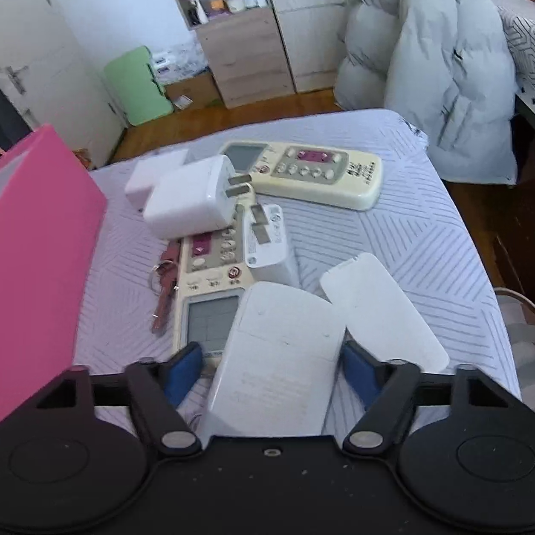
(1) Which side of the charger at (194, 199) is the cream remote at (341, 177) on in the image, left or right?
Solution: right
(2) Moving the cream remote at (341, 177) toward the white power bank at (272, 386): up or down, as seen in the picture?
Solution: down
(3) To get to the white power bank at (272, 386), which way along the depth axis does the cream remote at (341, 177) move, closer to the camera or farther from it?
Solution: closer
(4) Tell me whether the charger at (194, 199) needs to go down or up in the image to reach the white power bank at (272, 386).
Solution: down
